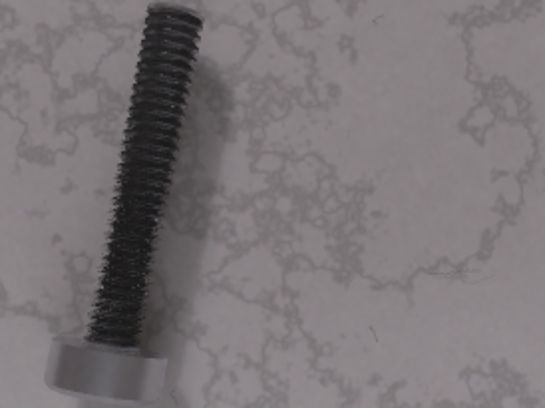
please estimate depth for the bolt located at (144, 182)
No need to be exact.
18 centimeters
Along the viewing direction, how far away is the spot at pixel (174, 6)? No need to be exact.
18 centimeters
Say the depth of the spot at pixel (170, 198). No need to be exact.
20 centimeters
Tell me the distance from the viewpoint to the spot at pixel (351, 221). No need to be exact.
19 centimeters
Depth reading at the spot at pixel (442, 194)? No need to be exact.
19 centimeters
